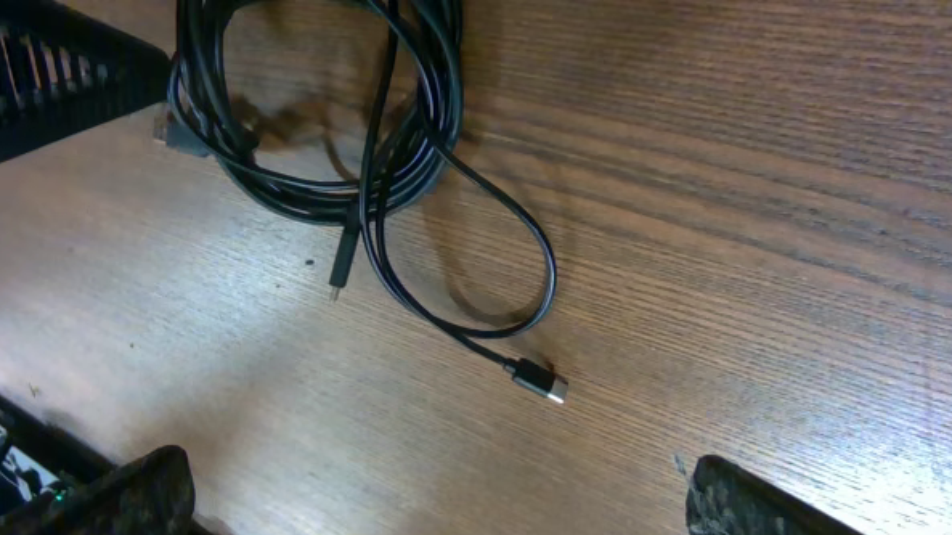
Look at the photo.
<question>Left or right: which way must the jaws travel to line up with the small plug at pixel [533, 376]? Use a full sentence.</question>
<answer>To reach the small plug at pixel [533, 376], the hand has to go right.</answer>
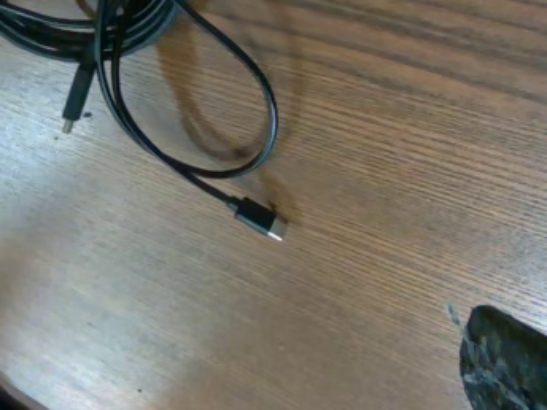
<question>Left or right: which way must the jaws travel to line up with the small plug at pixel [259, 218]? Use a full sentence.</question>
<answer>To reach the small plug at pixel [259, 218], the hand has to go right.</answer>
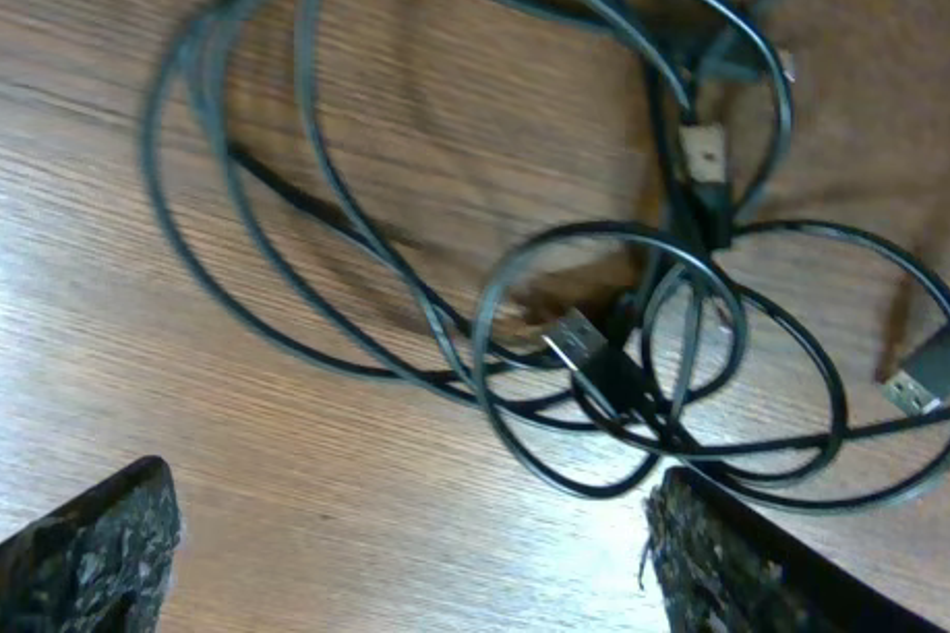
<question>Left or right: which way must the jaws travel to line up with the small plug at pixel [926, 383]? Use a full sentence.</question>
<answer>To reach the small plug at pixel [926, 383], the hand has to go right.</answer>
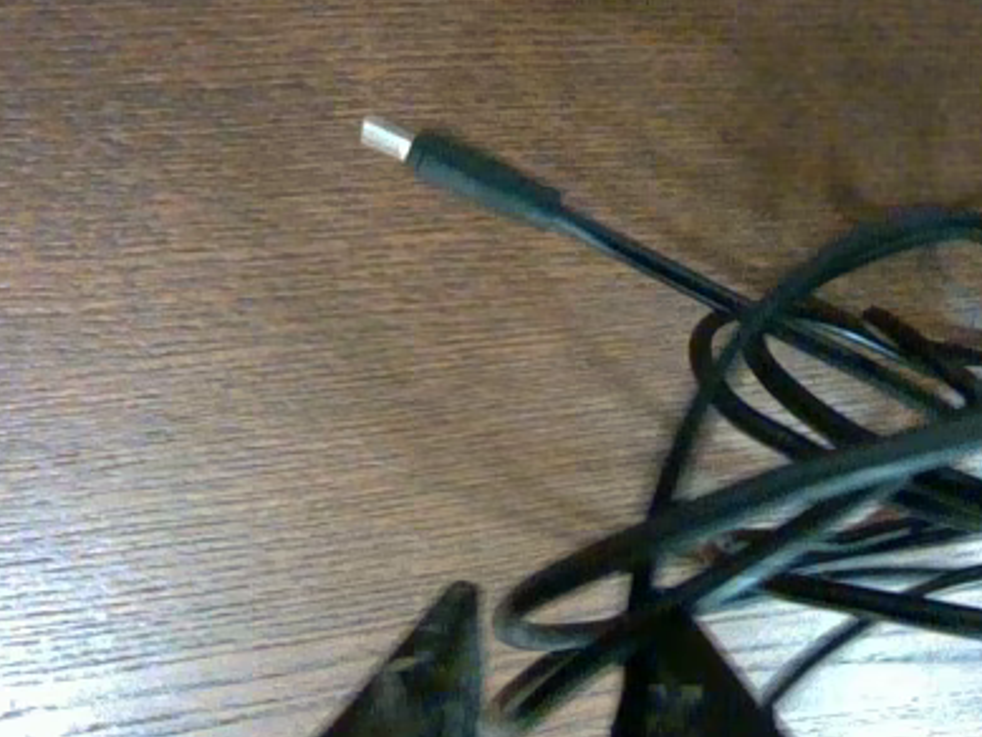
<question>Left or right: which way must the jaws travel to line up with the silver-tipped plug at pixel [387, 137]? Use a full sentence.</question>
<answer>To reach the silver-tipped plug at pixel [387, 137], the hand has to go left.</answer>
